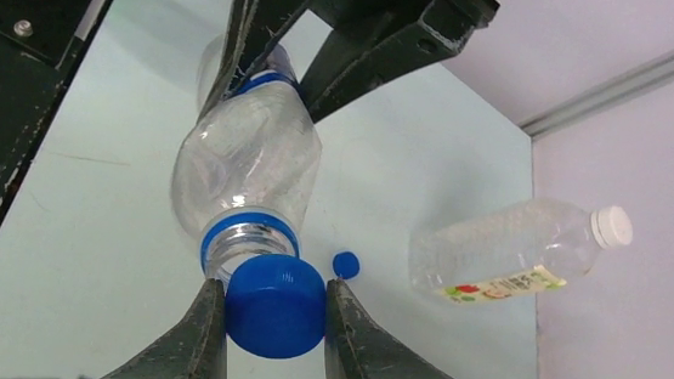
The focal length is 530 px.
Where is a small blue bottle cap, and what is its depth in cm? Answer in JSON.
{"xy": [275, 289], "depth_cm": 13.3}
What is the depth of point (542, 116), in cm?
93.3
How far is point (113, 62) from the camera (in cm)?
49.3
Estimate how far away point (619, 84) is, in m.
0.831
